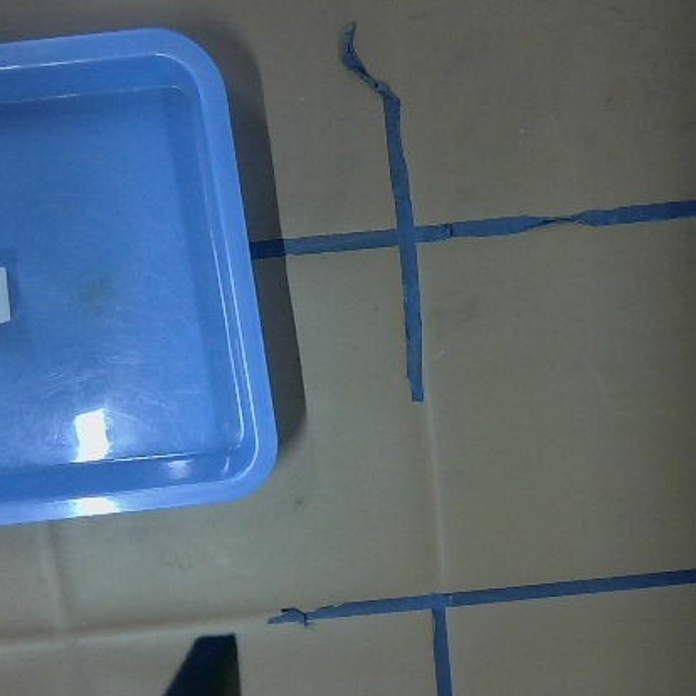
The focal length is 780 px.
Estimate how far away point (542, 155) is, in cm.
45.4
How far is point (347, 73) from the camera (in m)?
0.441
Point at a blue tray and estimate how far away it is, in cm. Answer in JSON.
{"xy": [69, 163], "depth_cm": 44.8}
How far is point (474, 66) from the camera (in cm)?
44.2
